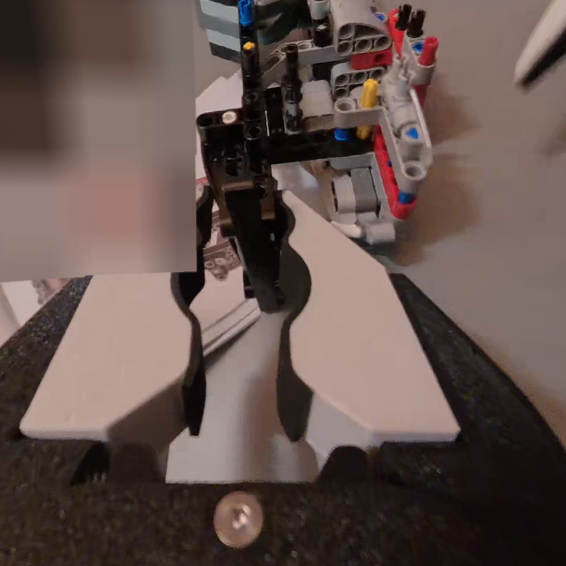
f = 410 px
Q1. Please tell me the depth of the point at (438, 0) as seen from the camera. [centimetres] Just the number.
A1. 21.8

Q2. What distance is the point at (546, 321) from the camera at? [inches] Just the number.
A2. 6.1

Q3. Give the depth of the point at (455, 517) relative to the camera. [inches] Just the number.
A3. 2.2

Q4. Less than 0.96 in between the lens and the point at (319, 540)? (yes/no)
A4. no

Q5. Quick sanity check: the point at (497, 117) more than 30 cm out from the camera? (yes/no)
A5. no

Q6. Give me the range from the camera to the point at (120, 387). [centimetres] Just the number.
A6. 7.0

